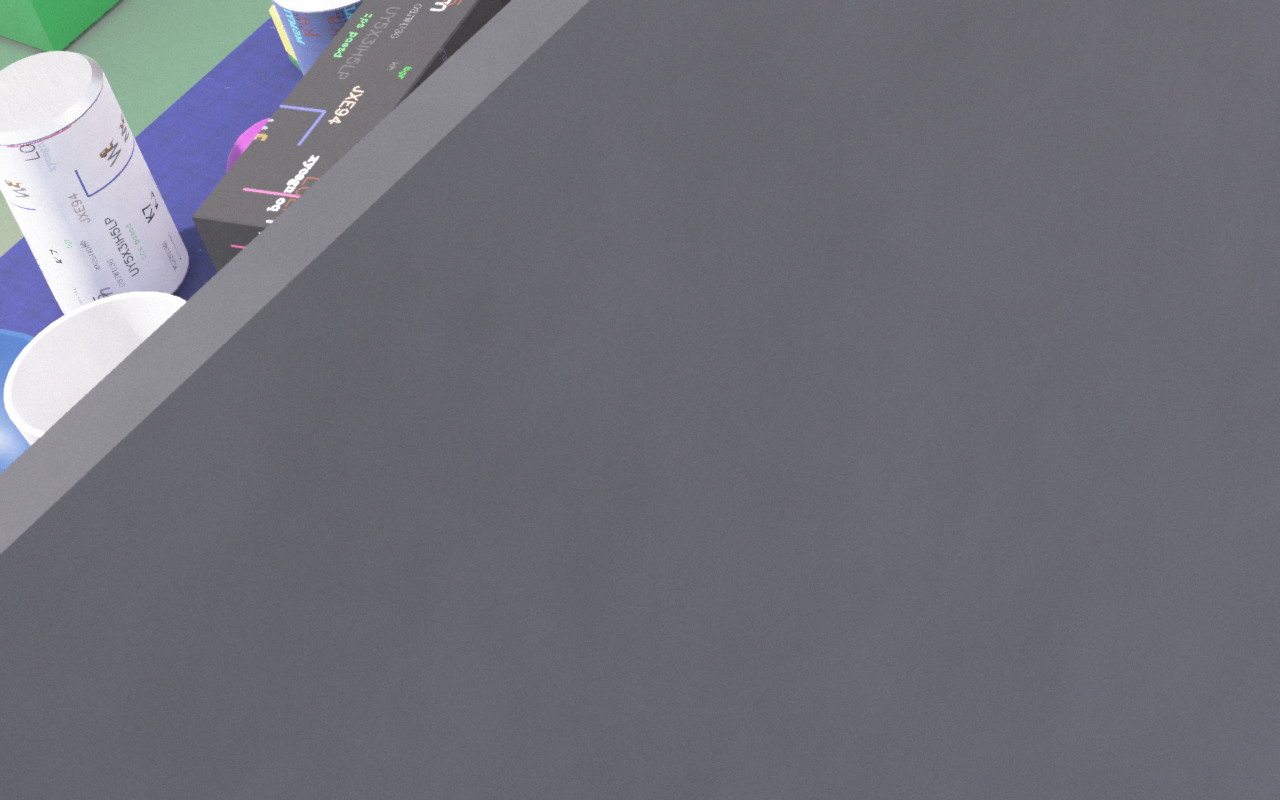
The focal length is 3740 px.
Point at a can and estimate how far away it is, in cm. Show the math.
Position in the image: (82, 184)
Endpoints: (14, 215), (142, 156)
Span in the image = √((142 − 14)² + (215 − 156)²) = 141 px
Physical span ≈ 6.5 cm
Depth = focal length × physical span / span in the image = 3740 × 6.5 / 141 = 172.4 cm
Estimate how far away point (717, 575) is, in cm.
100.8
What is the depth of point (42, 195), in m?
1.718
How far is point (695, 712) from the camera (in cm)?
101.8
